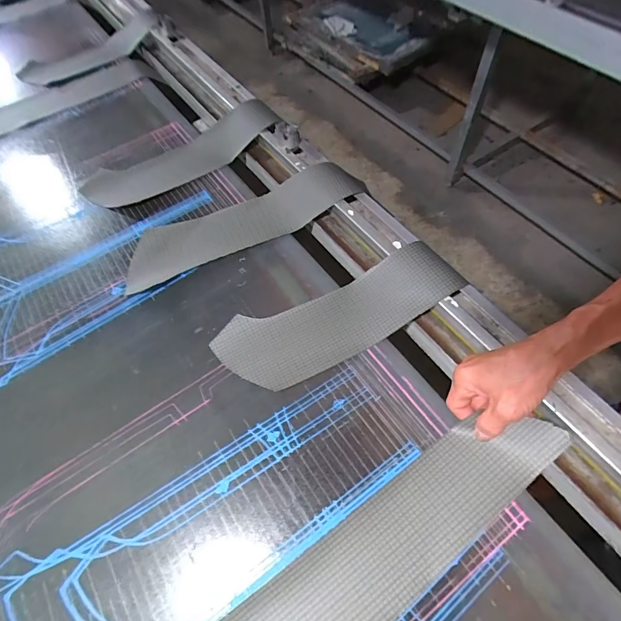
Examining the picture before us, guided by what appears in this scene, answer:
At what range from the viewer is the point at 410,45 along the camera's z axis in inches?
58.61

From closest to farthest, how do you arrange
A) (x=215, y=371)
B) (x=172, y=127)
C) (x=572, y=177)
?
(x=215, y=371), (x=172, y=127), (x=572, y=177)

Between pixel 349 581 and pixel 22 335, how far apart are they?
0.487m

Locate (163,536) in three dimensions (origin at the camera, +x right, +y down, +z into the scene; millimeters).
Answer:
(-145, 222, 369)

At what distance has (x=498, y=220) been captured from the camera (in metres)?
1.352

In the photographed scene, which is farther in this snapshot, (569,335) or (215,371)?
(215,371)

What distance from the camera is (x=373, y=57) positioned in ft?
5.389

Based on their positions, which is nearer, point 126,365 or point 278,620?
point 278,620

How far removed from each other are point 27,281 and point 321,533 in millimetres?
519

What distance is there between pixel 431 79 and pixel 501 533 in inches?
69.08

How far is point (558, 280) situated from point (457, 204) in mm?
440

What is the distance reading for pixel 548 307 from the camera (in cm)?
121.6

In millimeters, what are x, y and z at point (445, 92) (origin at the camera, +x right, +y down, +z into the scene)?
(578, -934, 1601)

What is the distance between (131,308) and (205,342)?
118 millimetres

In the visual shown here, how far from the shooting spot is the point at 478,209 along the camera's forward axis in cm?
138.1

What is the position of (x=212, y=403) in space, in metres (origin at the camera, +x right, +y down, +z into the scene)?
(-0.114, 0.108, 0.435)

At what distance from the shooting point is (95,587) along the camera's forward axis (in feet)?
1.150

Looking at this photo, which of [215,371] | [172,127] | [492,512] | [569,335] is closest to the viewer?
[569,335]

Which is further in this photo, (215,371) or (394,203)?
(394,203)

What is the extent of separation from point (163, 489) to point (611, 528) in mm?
444

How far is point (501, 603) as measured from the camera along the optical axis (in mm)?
331

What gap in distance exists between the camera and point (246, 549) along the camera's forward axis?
14.24 inches

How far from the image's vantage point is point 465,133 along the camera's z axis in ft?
4.228
